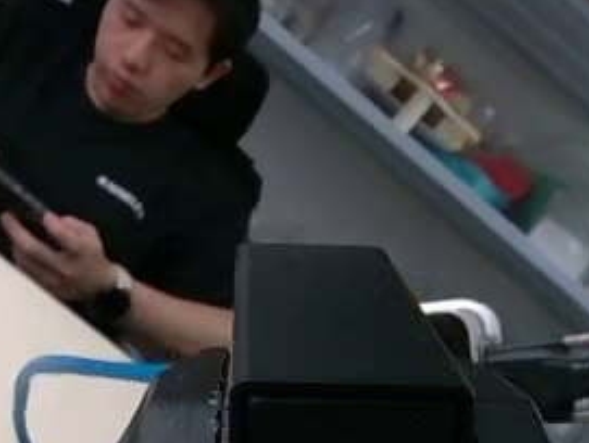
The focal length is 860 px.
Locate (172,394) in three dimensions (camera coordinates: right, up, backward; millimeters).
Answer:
(-11, -16, -79)

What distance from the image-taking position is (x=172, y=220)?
3.641 feet

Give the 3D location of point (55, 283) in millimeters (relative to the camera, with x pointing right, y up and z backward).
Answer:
(-237, -61, -834)

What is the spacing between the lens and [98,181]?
1076mm

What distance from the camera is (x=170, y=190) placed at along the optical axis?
111.5 cm

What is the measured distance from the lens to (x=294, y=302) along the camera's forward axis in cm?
8.9

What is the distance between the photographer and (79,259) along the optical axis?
836mm

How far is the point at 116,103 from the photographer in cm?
107.8

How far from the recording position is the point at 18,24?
1.11m

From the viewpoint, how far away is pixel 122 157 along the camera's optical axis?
1.10 m

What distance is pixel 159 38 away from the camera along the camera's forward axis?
1025mm

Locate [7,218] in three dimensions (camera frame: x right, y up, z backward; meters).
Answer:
(-0.276, 0.003, -0.811)
